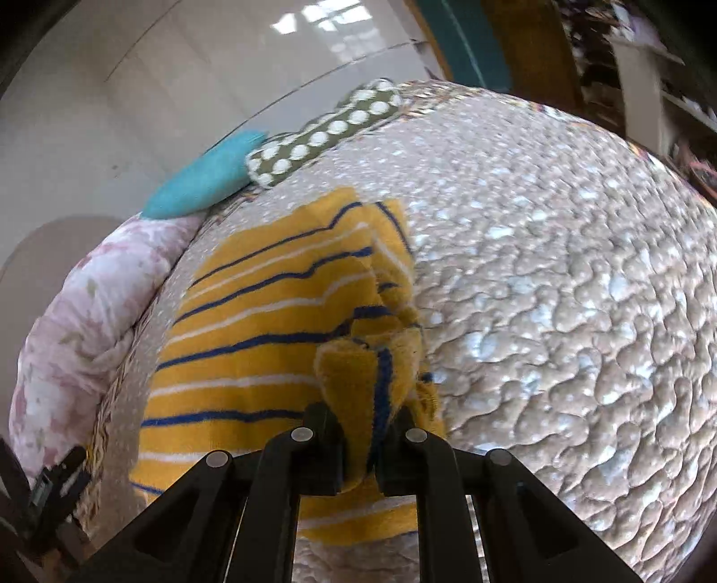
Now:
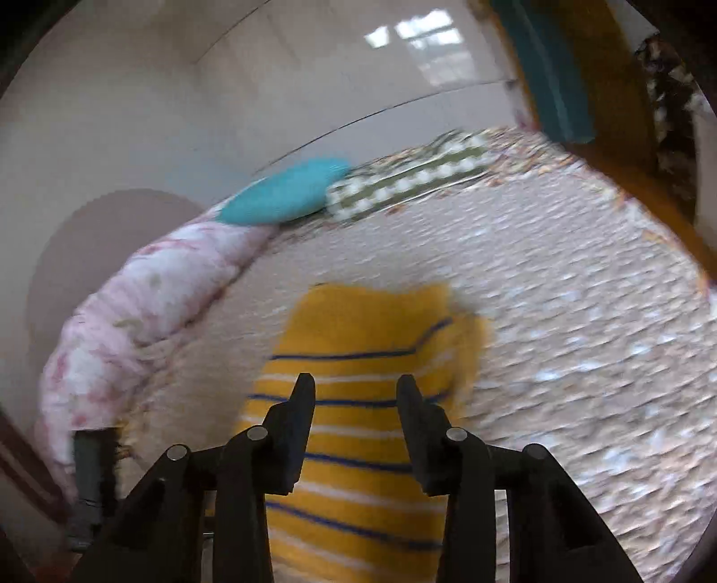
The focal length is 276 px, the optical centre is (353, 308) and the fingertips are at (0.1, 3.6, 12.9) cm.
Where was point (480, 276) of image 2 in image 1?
[403, 181]
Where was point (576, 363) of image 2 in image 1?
[528, 215]
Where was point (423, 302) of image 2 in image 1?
[332, 200]
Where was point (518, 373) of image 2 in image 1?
[468, 237]
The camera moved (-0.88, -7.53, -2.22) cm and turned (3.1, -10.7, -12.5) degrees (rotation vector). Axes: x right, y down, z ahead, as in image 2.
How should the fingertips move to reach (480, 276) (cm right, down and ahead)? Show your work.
Same point in image 1: (403, 181)
Lens distortion: too large to triangulate
Depth by eye ≈ 31.0 cm
Right of the camera ≈ 15.5 cm
Down from the camera ≈ -3.9 cm
Offset = (right, down, depth) - fingertips = (15.5, -3.9, 31.0) - (0.1, 3.6, 12.9) = (15.4, -7.5, 18.1) cm
Would closing now pinch that exact spot? no
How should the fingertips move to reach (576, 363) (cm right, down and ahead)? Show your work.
Same point in image 1: (528, 215)
Lens distortion: too large to triangulate
Depth by eye ≈ 17.2 cm
Right of the camera ≈ 18.7 cm
Down from the camera ≈ 4.6 cm
Offset = (right, down, depth) - fingertips = (18.7, 4.6, 17.2) - (0.1, 3.6, 12.9) = (18.6, 1.0, 4.3) cm
Would closing now pinch that exact spot? no
